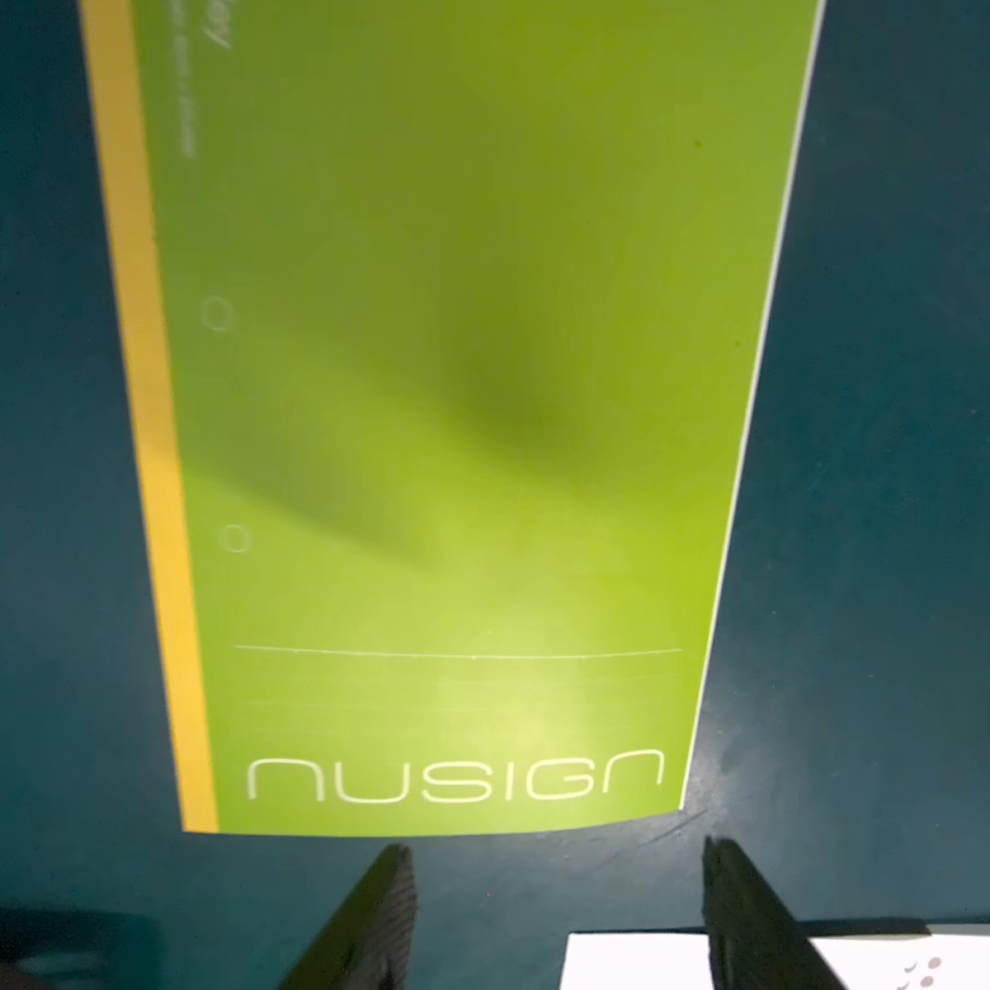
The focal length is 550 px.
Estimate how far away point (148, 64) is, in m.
0.114
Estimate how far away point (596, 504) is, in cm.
15.7
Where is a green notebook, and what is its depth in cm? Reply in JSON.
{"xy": [464, 386], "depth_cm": 14.3}
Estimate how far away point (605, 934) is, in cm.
20.7
